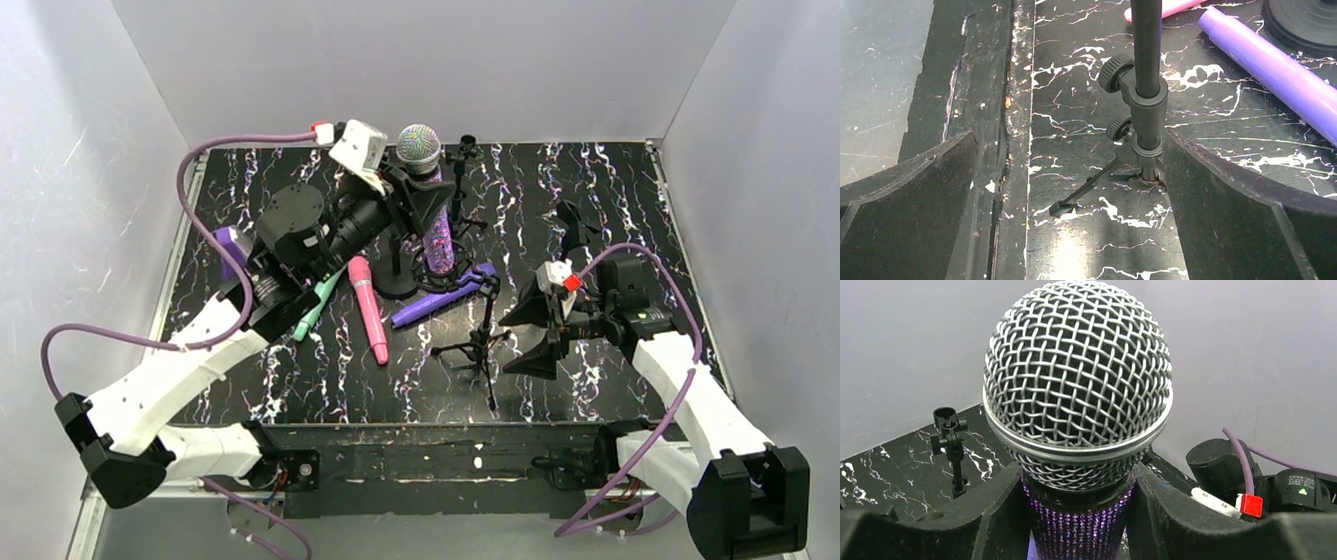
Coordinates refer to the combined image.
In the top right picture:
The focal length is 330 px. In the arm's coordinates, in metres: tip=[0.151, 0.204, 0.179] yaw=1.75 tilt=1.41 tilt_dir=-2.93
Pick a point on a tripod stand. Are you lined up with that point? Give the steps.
Tripod stand: at (1145, 60)
Spot straight below the gripper: (1106, 213)
Gap right in the image ≈ 0.038 m
Gap up in the image ≈ 0.024 m
Image right, in the arm's axes = (cos(yaw), sin(yaw)) = (cos(1.75), sin(1.75)) = (-0.178, 0.984)
Image up, in the arm's axes = (-sin(yaw), cos(yaw)) = (-0.984, -0.178)
Move = gap right × image right + gap up × image up = 0.038 × (-0.178, 0.984) + 0.024 × (-0.984, -0.178) = (-0.030, 0.033) m
Goal = tip + move = (0.151, 0.204) + (-0.030, 0.033) = (0.121, 0.237) m
Length of the move = √((-0.030)² + 0.033²) = 0.045 m
Lined up (within 0.02 m)? 0.045 ≥ 0.02, so no
